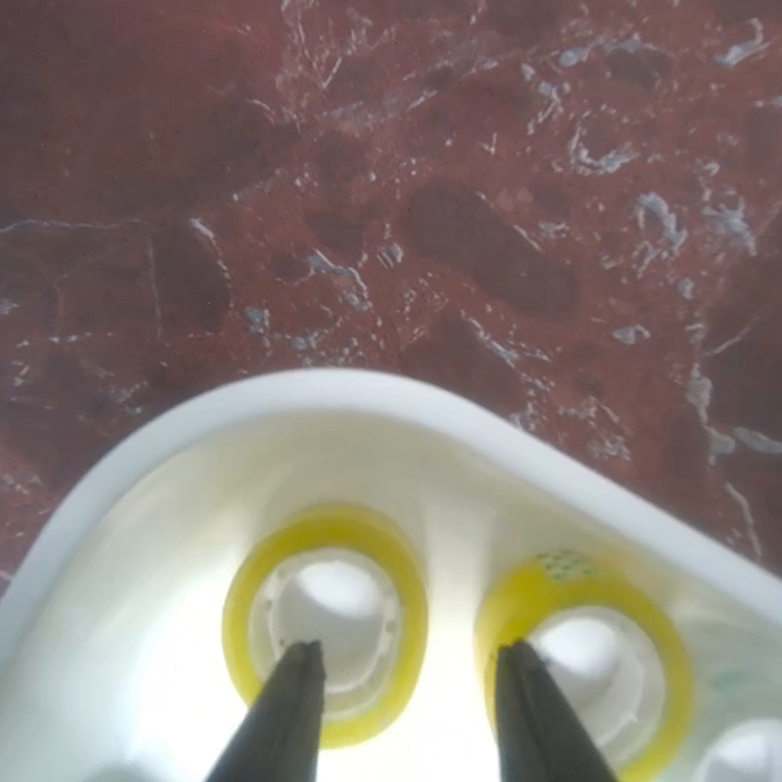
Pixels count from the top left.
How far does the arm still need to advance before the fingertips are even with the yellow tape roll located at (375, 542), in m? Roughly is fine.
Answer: Approximately 0.04 m.
